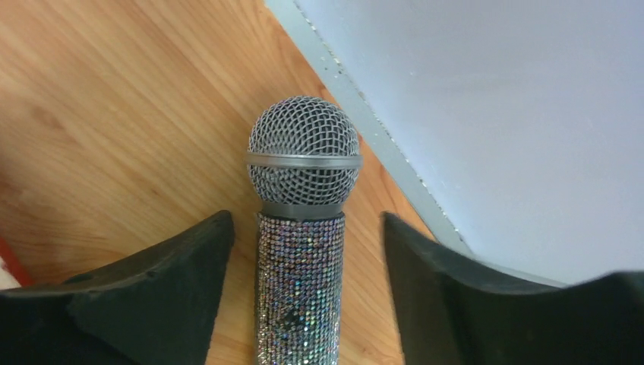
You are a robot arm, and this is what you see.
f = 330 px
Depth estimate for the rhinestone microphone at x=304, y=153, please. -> The rhinestone microphone at x=304, y=153 lies at roughly 4.8 in from the camera.
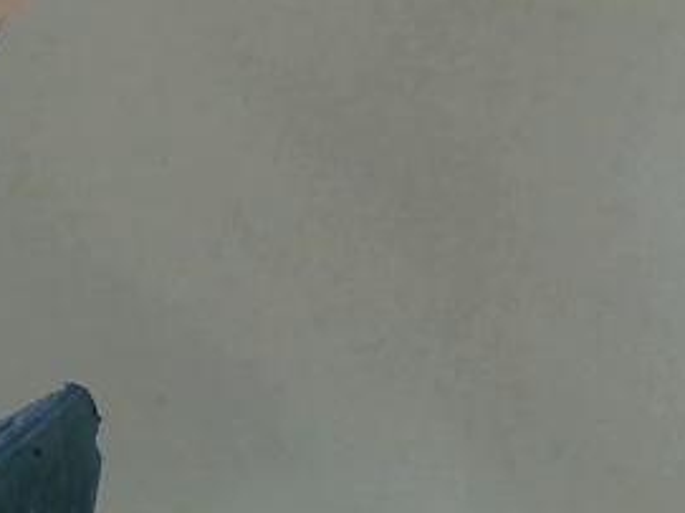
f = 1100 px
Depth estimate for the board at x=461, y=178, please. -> The board at x=461, y=178 lies at roughly 15.0 in from the camera.
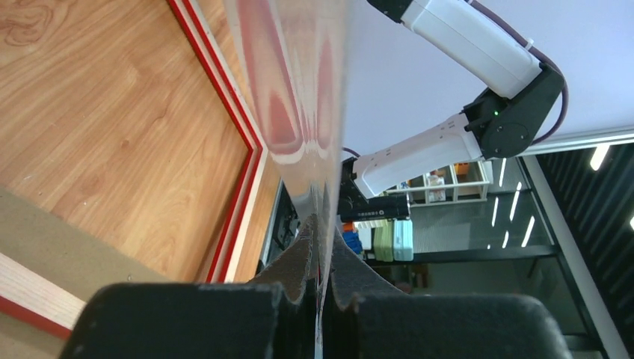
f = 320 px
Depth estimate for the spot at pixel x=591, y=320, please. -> The spot at pixel x=591, y=320 lies at roughly 125.0 in from the camera.
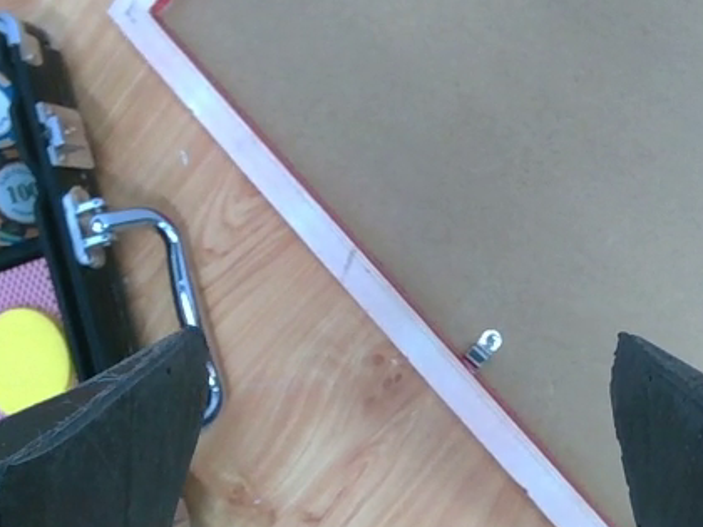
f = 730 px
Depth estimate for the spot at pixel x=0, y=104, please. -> The spot at pixel x=0, y=104 lies at roughly 13.3 in from the camera.
